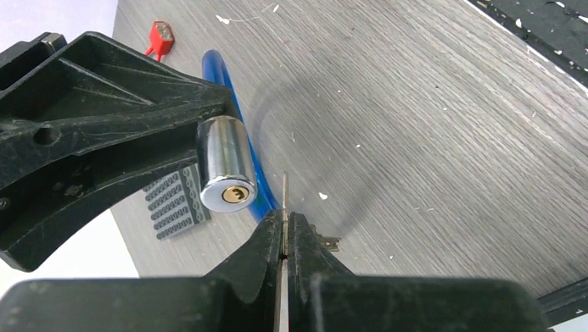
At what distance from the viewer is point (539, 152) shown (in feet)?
0.71

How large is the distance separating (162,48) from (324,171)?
312 mm

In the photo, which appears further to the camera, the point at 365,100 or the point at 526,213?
the point at 365,100

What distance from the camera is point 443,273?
0.27m

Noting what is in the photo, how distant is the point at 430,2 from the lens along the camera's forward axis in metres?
0.25

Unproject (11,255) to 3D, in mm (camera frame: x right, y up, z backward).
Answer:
(-124, -39, -157)

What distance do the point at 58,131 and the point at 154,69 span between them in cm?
5.6

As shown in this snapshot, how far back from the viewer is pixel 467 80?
239 millimetres

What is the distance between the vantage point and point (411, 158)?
0.900 ft

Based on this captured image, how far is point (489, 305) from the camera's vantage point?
0.03m

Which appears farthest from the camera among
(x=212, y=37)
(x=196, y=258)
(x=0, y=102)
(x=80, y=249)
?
(x=80, y=249)

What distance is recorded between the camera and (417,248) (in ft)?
0.92

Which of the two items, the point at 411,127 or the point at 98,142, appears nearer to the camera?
the point at 98,142

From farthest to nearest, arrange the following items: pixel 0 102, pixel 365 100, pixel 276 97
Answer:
pixel 276 97, pixel 365 100, pixel 0 102

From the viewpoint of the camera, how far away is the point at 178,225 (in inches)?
20.67

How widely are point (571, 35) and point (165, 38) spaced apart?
44.7 cm

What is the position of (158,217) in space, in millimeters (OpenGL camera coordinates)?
(-212, -81, -569)

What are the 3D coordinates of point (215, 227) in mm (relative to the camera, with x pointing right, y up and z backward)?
(-105, -83, -490)

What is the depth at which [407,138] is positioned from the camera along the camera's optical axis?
27.5cm

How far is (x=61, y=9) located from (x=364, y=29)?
55.5 centimetres

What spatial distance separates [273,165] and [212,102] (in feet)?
0.71

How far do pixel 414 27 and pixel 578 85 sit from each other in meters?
0.11

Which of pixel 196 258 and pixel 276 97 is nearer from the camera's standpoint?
pixel 276 97
